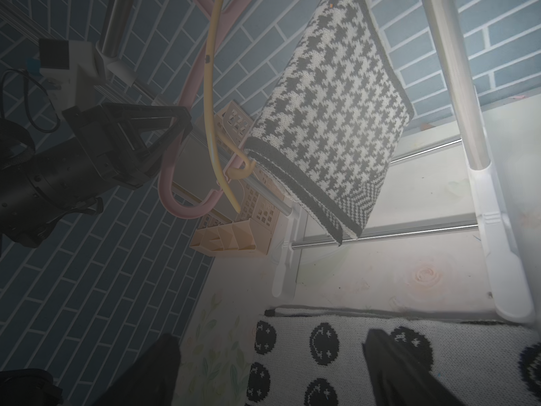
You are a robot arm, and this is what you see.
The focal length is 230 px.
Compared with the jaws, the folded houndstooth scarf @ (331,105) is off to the right.
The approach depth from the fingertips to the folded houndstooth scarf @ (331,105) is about 267 mm.
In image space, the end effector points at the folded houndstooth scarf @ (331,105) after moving up.
